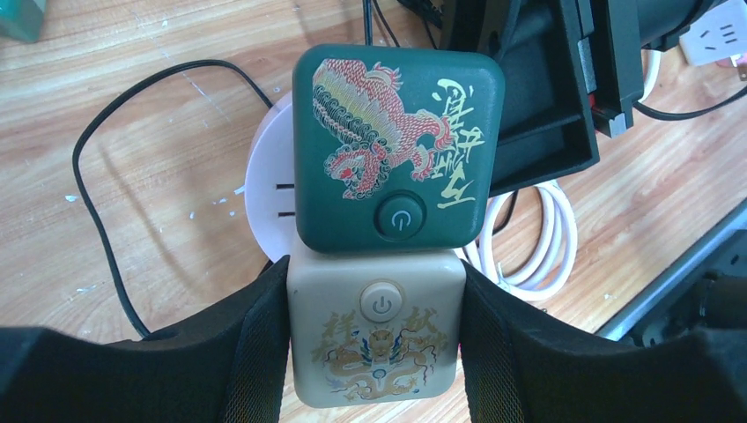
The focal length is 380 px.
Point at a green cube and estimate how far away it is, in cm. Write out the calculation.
Location: (397, 107)
Edges: (399, 48), (399, 250)
Size in pixels = 250 − 48 = 202 px
Actual size ≈ 5.3 cm
Depth = focal length × actual size ÷ size in pixels = 380 × 5.3 ÷ 202 = 10.0 cm
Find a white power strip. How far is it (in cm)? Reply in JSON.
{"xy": [714, 40], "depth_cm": 31.6}
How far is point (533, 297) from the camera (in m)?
0.252
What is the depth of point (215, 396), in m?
0.064
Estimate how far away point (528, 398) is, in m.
0.067
